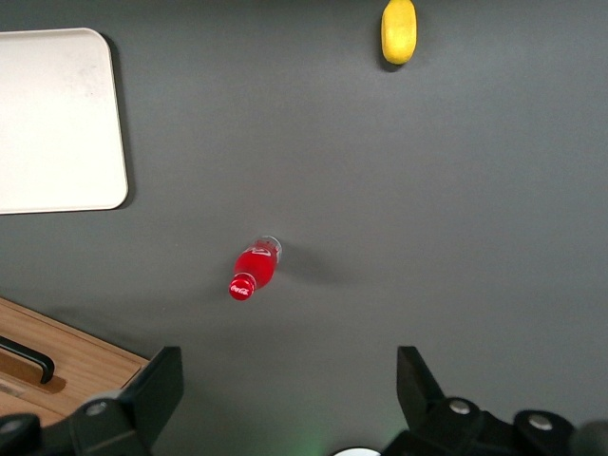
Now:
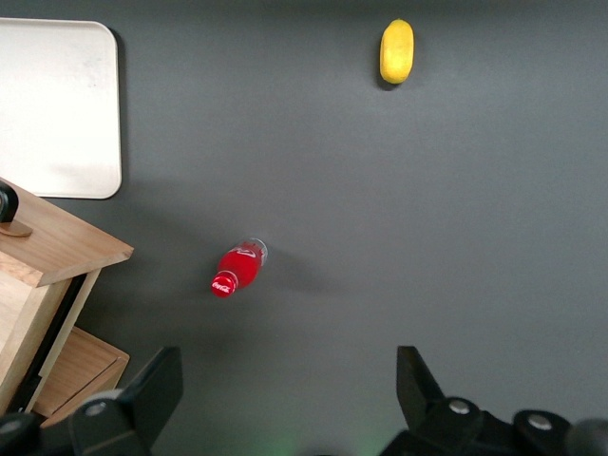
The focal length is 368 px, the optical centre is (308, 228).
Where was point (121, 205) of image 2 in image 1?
[130, 213]
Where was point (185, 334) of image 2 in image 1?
[206, 337]
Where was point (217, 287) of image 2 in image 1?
[235, 290]
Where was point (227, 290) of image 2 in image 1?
[246, 292]
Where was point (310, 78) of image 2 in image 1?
[310, 66]
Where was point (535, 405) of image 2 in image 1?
[566, 381]
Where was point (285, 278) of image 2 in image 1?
[302, 273]
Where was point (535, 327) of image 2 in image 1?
[561, 302]
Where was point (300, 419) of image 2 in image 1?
[328, 412]
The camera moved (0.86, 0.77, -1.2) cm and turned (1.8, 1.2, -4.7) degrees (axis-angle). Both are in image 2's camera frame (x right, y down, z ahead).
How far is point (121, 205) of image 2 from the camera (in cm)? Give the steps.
Same point in image 1: (130, 213)
Lens distortion: small
With the camera's turn undone = (130, 213) rotated by (-1.8, -1.2, 4.7) degrees = (122, 209)
Parallax in y = 209 - 205 = 4 px, too small to triangulate
Depth ≈ 60.1 cm
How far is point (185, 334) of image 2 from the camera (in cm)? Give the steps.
Same point in image 1: (206, 337)
Lens distortion: small
With the camera's turn undone = (206, 337) rotated by (-1.8, -1.2, 4.7) degrees = (187, 341)
Parallax in y = 341 - 334 = 7 px, too small to triangulate
Depth ≈ 63.0 cm
